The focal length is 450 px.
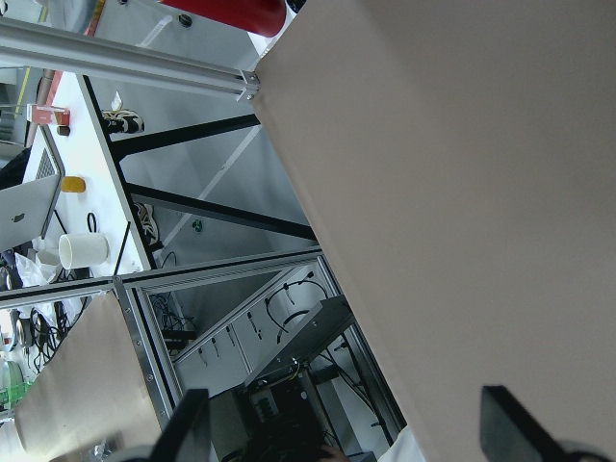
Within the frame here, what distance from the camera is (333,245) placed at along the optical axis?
0.587 m

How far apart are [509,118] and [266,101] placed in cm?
36.1

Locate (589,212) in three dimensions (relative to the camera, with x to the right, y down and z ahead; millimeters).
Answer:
(243, -16, 389)

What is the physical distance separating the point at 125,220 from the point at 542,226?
1044 mm

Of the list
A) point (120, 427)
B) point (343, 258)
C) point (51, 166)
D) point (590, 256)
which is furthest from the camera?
point (51, 166)

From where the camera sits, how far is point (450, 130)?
0.472 metres

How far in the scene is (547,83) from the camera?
409 mm

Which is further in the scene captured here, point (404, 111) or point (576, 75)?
point (404, 111)

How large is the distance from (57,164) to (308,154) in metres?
1.193

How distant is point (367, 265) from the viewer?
0.551 metres

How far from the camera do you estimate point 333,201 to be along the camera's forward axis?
58.4 cm

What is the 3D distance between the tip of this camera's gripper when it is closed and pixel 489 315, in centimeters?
33.7

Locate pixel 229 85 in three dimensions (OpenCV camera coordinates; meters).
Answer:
(-0.116, -0.204, 0.626)

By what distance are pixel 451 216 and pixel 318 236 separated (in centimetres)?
19.2

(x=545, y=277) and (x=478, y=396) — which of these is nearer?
(x=545, y=277)

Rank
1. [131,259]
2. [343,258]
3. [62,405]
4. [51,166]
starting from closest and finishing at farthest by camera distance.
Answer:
[343,258] < [131,259] < [62,405] < [51,166]

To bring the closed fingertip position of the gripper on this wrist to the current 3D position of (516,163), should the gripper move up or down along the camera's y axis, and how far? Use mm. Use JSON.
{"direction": "up", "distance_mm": 123}

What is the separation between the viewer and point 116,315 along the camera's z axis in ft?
3.343

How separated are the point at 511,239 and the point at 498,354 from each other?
4.61 inches

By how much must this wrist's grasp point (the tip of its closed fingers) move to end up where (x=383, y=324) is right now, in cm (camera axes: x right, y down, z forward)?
(7.4, 5.6, 37.8)

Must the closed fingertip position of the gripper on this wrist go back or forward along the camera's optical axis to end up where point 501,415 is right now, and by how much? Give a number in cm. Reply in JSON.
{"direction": "back", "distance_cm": 3.1}

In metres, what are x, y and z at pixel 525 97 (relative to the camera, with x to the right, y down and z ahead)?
(0.202, -0.126, 0.422)

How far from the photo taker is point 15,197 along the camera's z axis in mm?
1314

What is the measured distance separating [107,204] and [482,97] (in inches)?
43.29

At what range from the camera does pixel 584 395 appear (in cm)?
39.5

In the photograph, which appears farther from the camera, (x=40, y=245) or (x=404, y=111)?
(x=40, y=245)

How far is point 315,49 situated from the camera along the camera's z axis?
1.962ft
